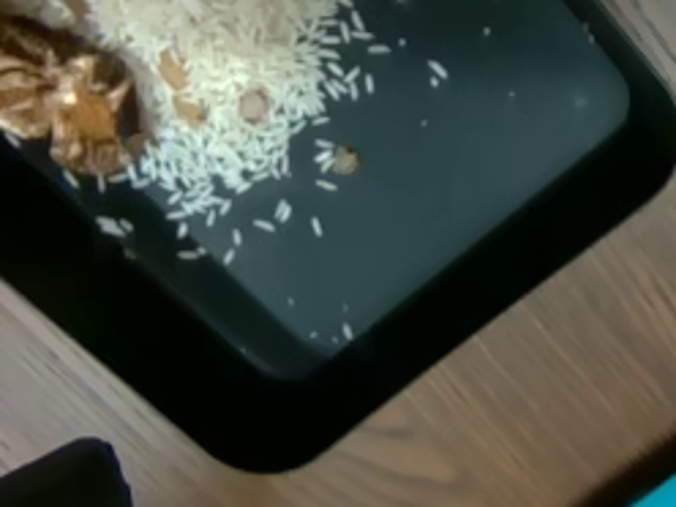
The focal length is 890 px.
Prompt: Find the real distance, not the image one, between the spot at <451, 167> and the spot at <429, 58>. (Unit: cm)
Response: 3.7 centimeters.

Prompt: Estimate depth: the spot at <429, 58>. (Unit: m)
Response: 0.281 meters.

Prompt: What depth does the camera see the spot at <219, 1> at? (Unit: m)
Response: 0.284 meters.

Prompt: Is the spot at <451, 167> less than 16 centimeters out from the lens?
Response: No.

